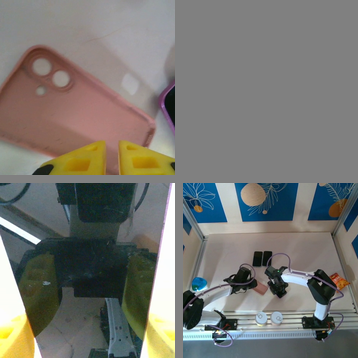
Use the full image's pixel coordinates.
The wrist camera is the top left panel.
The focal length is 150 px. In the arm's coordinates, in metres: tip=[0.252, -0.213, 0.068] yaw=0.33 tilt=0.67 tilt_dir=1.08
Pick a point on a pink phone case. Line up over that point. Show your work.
Pink phone case: pixel (63, 111)
Where the gripper would land: (84, 129)
Error right in the image ≈ -0.018 m
Error up in the image ≈ 0.019 m
Image right, in the arm's axes = (cos(yaw), sin(yaw)) = (cos(0.33), sin(0.33)) = (0.946, 0.324)
Image up, in the arm's axes = (-sin(yaw), cos(yaw)) = (-0.324, 0.946)
Move = error right × image right + error up × image up = -0.018 × (0.946, 0.324) + 0.019 × (-0.324, 0.946) = (-0.023, 0.012) m
New position = tip + move = (0.252, -0.213) + (-0.023, 0.012) = (0.229, -0.201) m
Length of the move = √((-0.023)² + 0.012²) = 0.026 m
Lined up to begin with (within 0.02 m)? 0.026 ≥ 0.02, so no
